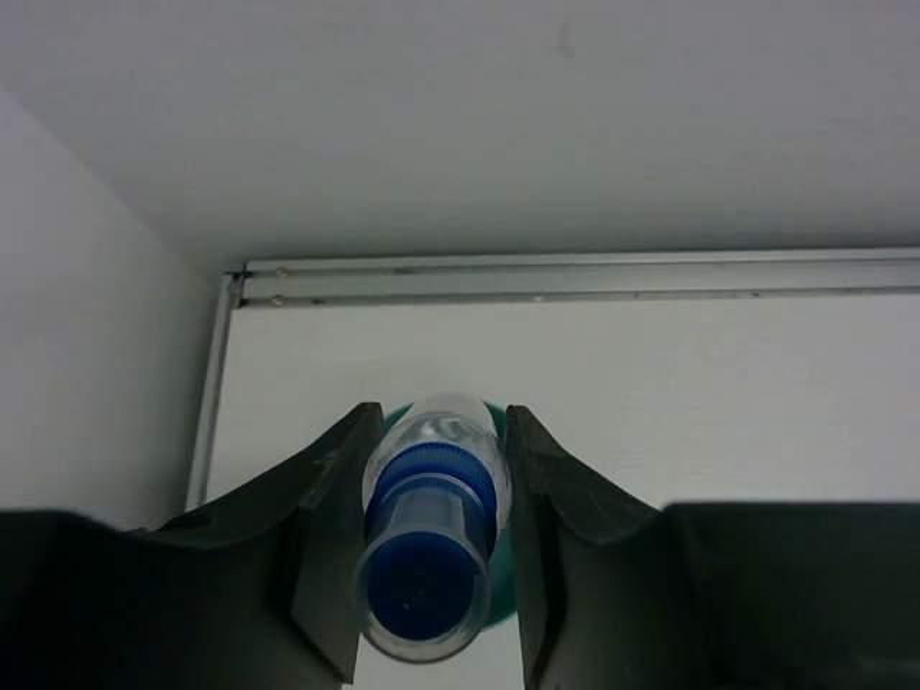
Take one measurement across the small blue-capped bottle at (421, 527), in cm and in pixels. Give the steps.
True size ≈ 2.5 cm
Endpoints: (364, 523), (499, 534)
Size in pixels = √((499 − 364)² + (534 − 523)²) = 135 px
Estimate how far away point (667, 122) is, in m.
0.407
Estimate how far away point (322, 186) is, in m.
0.471
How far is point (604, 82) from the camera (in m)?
0.373
